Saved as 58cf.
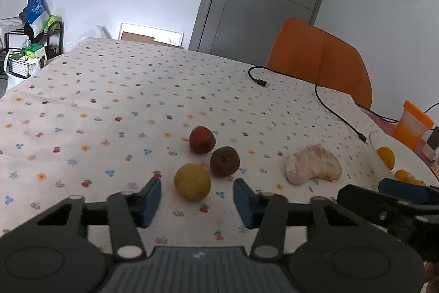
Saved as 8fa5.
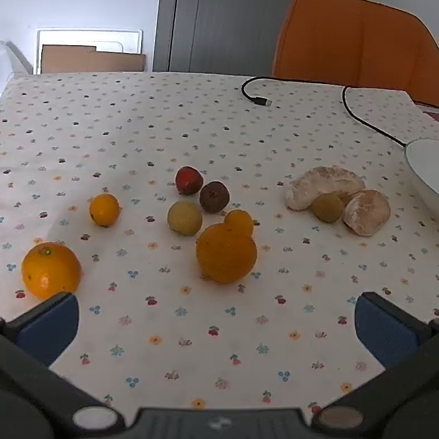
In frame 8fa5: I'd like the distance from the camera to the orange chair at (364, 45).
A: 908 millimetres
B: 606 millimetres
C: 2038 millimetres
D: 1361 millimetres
A
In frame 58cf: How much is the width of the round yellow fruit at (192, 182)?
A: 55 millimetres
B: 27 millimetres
B
